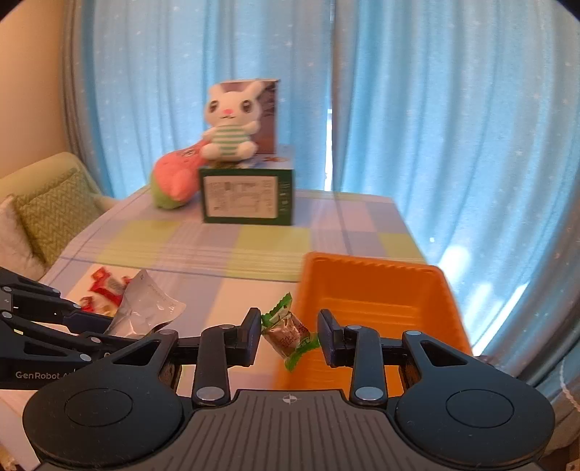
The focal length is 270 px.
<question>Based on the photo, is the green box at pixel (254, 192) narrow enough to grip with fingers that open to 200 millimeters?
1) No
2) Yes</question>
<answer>2</answer>
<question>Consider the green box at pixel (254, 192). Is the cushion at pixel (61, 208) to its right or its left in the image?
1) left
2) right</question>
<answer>1</answer>
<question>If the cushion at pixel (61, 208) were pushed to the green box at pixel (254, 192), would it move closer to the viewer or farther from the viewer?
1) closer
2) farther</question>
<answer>1</answer>
